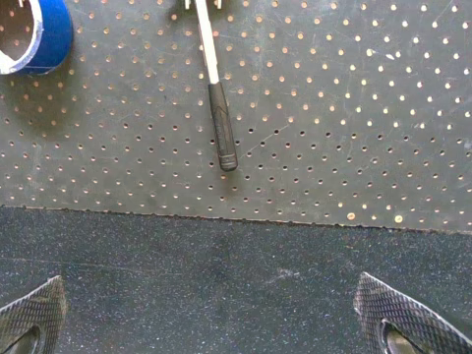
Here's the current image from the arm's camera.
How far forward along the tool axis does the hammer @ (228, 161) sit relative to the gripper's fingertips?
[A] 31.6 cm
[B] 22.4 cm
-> [B]
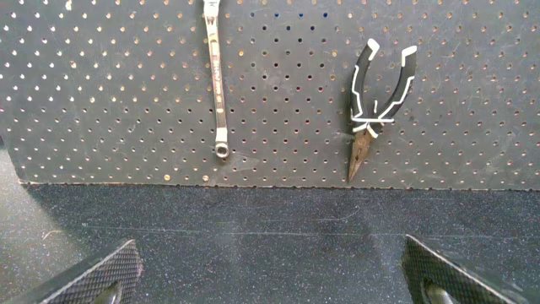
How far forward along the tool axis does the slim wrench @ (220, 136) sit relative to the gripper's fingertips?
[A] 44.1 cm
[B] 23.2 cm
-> [B]
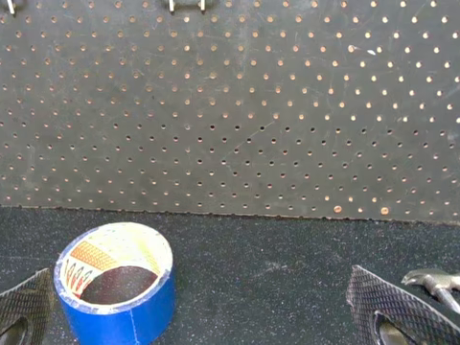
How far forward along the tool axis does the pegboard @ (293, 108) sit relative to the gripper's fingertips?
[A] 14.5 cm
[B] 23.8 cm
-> [B]
